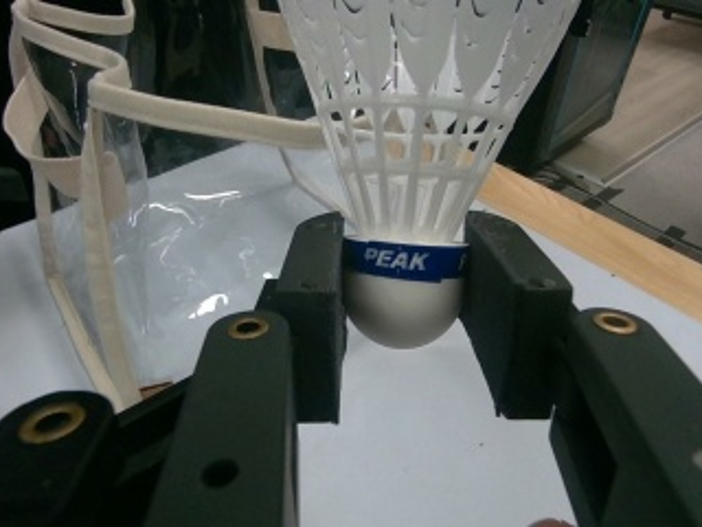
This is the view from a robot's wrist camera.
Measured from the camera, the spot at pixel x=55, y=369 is 34cm away.
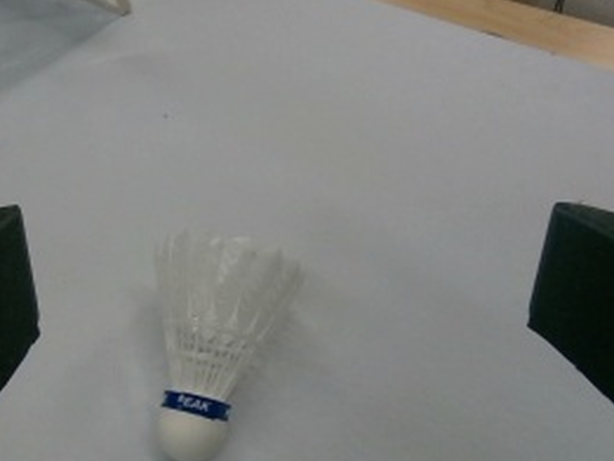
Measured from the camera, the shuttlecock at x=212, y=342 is 18cm away.
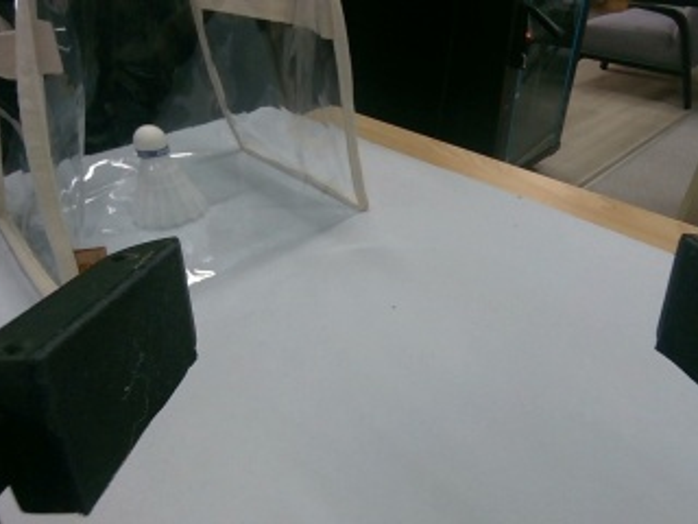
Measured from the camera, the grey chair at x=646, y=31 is 280cm away.
